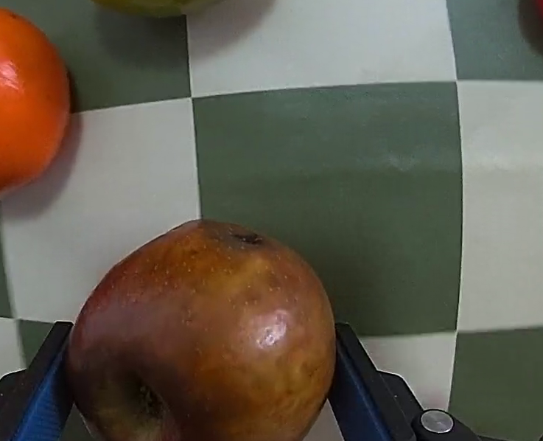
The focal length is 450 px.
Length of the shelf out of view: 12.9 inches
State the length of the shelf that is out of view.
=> 12.9 inches
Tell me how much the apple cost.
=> Can't tell from the photo.
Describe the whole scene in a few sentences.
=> A brownish-red apple sits between the dark jaws of a gripper at the bottom of the view. It is on a surface with a green and white checkered pattern. Part of a round orange object shows at the left edge, with small parts of a greenish object and a red object at the top and upper right.
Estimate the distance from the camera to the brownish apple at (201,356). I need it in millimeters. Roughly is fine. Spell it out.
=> Seventy-five millimetres.
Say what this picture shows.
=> It shows a brownish apple between gripper jaws over a green and white checkered surface, with parts of other colorful objects at the edges.
